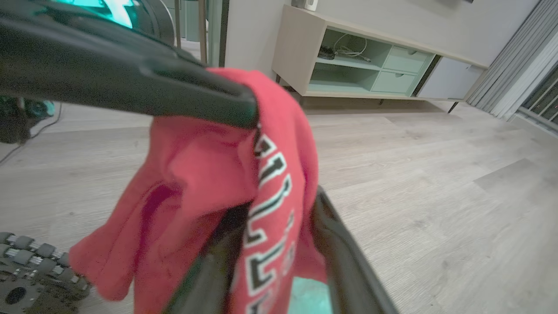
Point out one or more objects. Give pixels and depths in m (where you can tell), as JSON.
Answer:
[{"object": "cabinet", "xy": [362, 65], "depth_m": 1.317}, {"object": "clothing", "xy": [266, 183]}]

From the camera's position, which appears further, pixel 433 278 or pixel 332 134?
pixel 332 134

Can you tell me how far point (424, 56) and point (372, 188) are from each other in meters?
1.139

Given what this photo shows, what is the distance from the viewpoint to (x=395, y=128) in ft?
5.280

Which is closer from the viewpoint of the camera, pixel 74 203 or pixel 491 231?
pixel 74 203

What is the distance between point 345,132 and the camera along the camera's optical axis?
136.6 centimetres

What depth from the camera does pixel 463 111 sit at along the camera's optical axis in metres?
2.590

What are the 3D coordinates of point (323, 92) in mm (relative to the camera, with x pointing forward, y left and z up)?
(1286, -267, 385)

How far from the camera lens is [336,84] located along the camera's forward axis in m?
1.441

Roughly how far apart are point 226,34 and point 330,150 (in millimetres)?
908

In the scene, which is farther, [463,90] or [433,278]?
[463,90]

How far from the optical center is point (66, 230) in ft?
1.932

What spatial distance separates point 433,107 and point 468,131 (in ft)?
1.524

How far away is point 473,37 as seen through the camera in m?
2.151

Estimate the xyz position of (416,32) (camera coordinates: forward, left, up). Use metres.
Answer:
(1.758, -1.138, 1.036)

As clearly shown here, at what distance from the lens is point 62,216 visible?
61.8 cm

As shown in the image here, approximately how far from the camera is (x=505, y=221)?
1.052 meters

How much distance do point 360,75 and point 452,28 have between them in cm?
122.9
